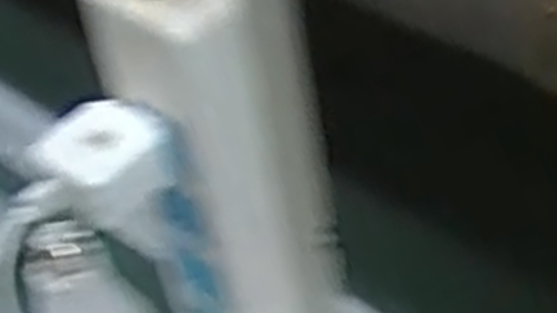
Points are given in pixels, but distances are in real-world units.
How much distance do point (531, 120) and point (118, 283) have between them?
332 mm

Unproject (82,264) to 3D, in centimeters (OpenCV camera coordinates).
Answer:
(-10.0, 5.5, 62.1)

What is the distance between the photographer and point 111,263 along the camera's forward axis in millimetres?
626

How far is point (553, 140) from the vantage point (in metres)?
0.818

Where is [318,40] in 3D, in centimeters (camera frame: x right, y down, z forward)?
(2.8, -8.0, 82.7)

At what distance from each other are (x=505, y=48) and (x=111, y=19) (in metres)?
0.371

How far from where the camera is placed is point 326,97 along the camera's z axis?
0.842m

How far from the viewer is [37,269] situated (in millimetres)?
623

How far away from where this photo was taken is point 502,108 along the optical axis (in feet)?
2.709

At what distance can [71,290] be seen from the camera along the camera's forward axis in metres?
0.630

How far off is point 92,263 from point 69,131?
0.141m

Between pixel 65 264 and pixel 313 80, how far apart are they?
27.5 cm

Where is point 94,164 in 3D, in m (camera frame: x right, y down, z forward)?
(-0.072, 0.003, 0.477)

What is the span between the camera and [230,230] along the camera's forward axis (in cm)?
65.3

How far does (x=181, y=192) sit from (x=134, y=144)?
0.043m

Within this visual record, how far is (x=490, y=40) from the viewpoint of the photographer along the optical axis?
2.590 ft

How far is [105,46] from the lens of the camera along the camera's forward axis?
496 mm
